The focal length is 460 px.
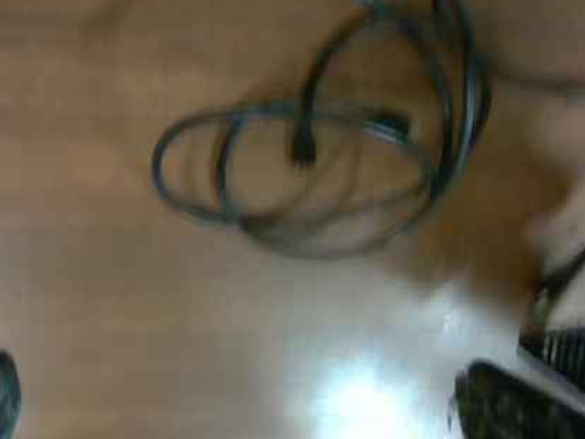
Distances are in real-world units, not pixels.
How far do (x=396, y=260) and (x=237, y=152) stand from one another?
14.2cm

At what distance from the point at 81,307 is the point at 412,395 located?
261 mm

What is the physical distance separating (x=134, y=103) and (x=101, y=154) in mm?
36

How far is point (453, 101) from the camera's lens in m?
0.333

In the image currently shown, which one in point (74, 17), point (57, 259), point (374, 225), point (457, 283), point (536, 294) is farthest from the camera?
point (536, 294)

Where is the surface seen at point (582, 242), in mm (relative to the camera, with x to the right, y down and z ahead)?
(236, 19, 397)

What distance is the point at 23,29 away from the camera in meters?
0.240

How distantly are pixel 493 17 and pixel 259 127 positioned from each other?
0.601 ft

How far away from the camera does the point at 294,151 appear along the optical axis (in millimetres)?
304

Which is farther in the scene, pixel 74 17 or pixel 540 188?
pixel 540 188

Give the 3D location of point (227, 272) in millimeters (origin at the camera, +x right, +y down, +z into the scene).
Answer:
(-43, 35, 305)

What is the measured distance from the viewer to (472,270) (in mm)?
367

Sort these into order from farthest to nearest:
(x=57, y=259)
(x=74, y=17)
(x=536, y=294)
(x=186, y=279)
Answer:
(x=536, y=294) → (x=186, y=279) → (x=57, y=259) → (x=74, y=17)

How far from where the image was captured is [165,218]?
28.5 cm

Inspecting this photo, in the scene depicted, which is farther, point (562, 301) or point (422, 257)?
point (562, 301)

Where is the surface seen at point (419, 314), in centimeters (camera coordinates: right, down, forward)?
(9.6, 7.2, 36.1)

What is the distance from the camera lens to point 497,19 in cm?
33.2

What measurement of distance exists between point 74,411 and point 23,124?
186 millimetres

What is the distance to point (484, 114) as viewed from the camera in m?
0.343

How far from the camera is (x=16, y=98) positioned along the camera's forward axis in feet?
0.806

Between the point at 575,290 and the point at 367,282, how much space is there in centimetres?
19.4

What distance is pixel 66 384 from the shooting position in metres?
0.286

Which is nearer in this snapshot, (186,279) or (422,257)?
(186,279)
